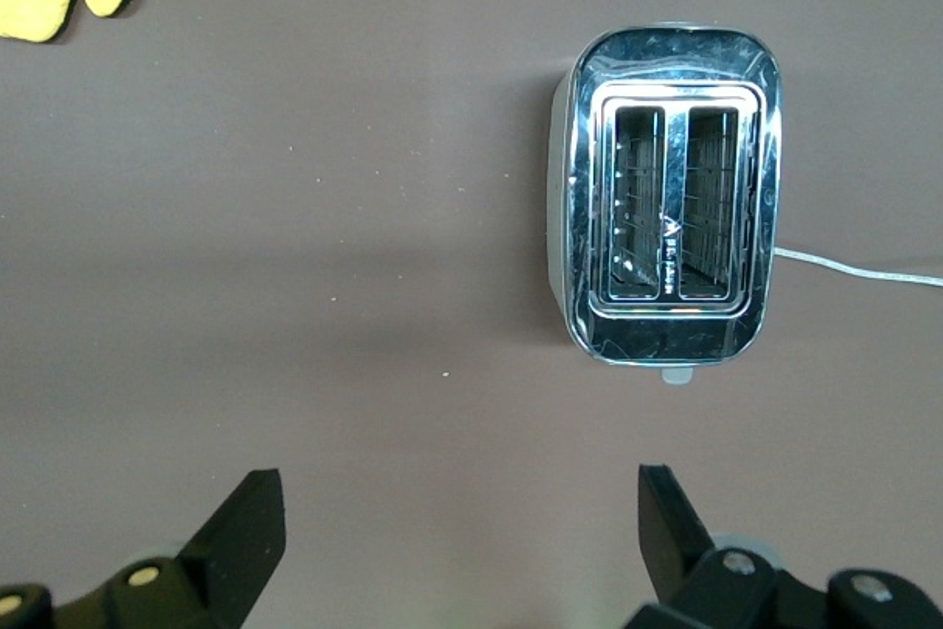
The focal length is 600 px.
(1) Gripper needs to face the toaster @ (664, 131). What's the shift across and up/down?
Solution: 130 mm to the right, then 119 mm up
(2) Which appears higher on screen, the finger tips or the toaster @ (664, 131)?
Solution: the toaster @ (664, 131)
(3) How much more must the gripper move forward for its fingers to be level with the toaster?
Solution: 279 mm
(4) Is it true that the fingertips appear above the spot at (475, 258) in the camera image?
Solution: no
